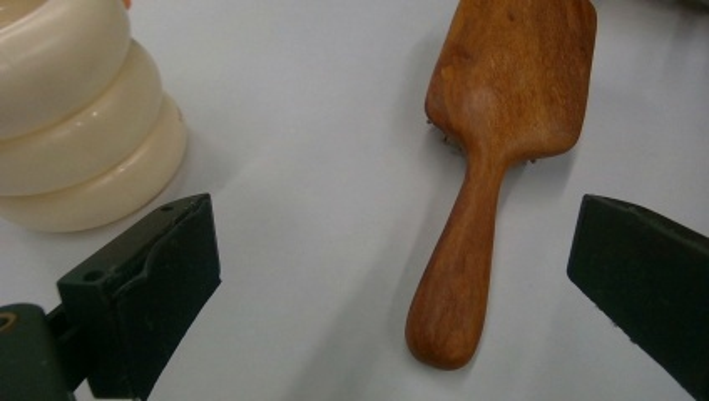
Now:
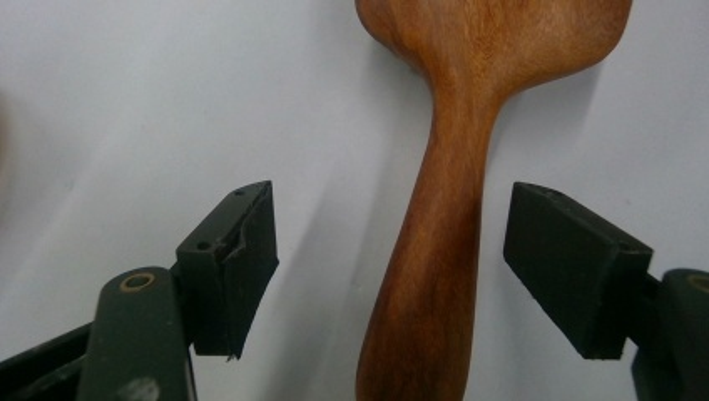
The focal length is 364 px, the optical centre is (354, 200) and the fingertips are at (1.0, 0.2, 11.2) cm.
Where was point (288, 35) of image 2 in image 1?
[374, 123]
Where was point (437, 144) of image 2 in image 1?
[469, 181]
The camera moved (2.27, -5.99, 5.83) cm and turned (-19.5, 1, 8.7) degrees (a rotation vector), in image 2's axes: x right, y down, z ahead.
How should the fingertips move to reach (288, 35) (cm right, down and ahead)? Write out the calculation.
Same point in image 1: (374, 123)
Lens distortion: small
Corrected for the turn = (374, 123) rotated by (19.5, -1, -8.7) degrees = (346, -24)
Disparity in y = -24 - 35 = -59 px
Pixels from centre = -24 - 200 = -224 px
Depth = (focal length × move down - pixels from centre × move ahead) / disparity = (364 × (-5.99) - (-224) × 5.83) / (-59) = (-2180.36 - (-1305.92)) / (-59) = -874.44 / (-59) = 14.8 cm
Right of the camera = (x - centre x) × depth / focal length = (288 - 354) × 14.8 / 364 = -2.7 cm
Down from the camera = (y - centre y) × depth / focal length = (35 - 200) × 14.8 / 364 = -6.7 cm
Offset = (right, down, depth) - fingertips = (-2.7, -6.7, 14.8) - (1.0, 0.2, 11.2) = (-3.7, -6.9, 3.6) cm
Would the fingertips close on that exact spot? no
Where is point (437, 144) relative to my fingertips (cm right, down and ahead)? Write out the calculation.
Same point in image 1: (469, 181)
Lens distortion: small
Corrected for the turn = (469, 181) rotated by (19.5, -1, -8.7) degrees = (457, 31)
Disparity in y = 31 - 144 = -113 px
Pixels from centre = 31 - 200 = -169 px
Depth = (focal length × move down - pixels from centre × move ahead) / disparity = (364 × (-5.99) - (-169) × 5.83) / (-113) = (-2180.36 - (-985.27)) / (-113) = -1195.09 / (-113) = 10.6 cm
Right of the camera = (x - centre x) × depth / focal length = (437 - 354) × 10.6 / 364 = 2.4 cm
Down from the camera = (y - centre y) × depth / focal length = (144 - 200) × 10.6 / 364 = -1.6 cm
Offset = (right, down, depth) - fingertips = (2.4, -1.6, 10.6) - (1.0, 0.2, 11.2) = (1.4, -1.8, -0.6) cm
Would the fingertips close on that exact spot? no
